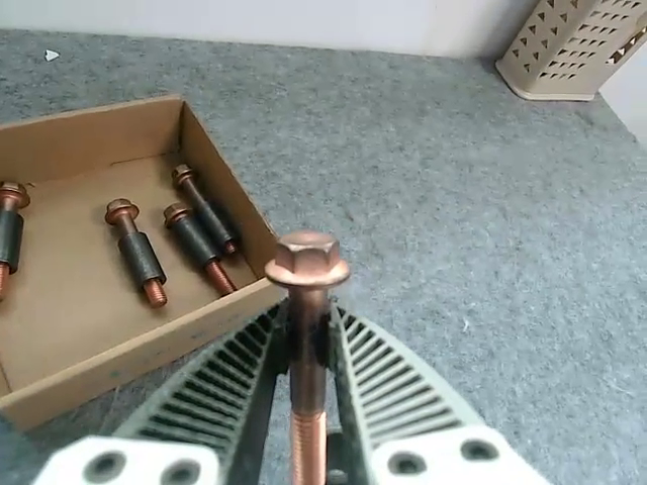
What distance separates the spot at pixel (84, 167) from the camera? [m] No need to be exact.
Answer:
0.30 metres
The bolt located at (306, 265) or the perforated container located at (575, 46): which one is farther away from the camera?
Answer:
the perforated container
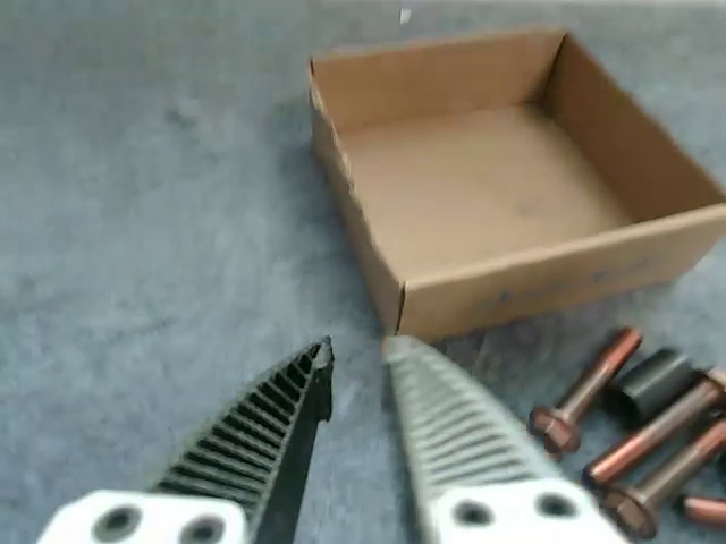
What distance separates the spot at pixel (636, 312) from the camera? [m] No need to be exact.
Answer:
0.24 metres
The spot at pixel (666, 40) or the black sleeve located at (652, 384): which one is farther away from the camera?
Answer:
the spot at pixel (666, 40)
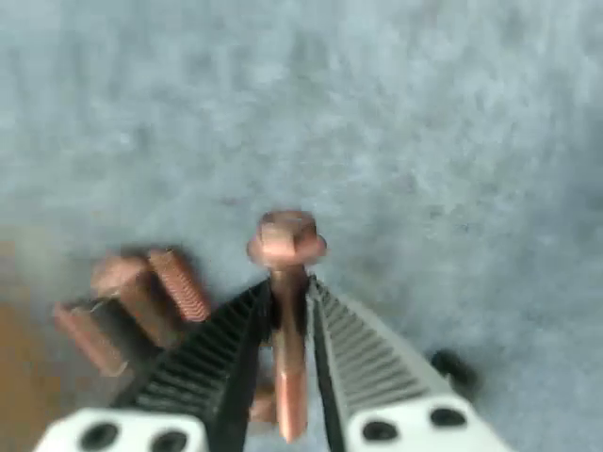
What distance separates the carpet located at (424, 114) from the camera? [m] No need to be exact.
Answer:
0.13 metres
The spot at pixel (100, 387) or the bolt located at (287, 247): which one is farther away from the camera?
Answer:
the spot at pixel (100, 387)
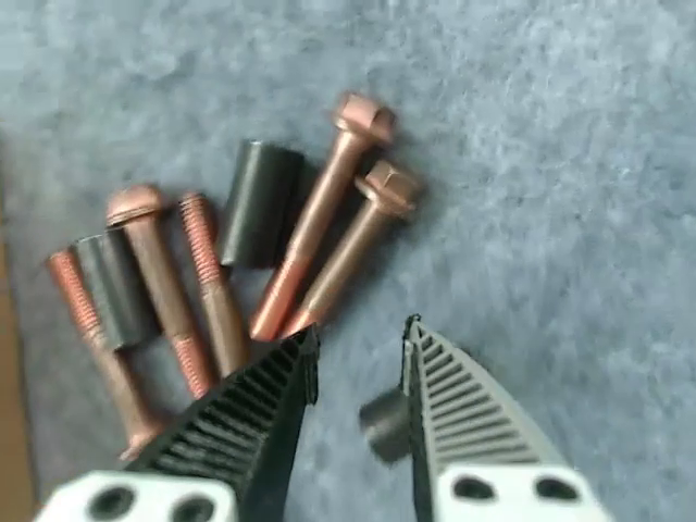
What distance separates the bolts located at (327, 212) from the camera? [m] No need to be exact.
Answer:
0.14 metres
